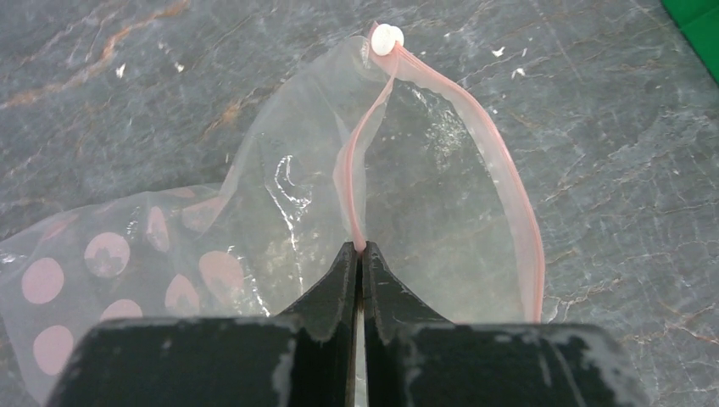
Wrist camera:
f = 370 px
The distance from the fingertips to the green tray at <702, 34> is 0.36m.
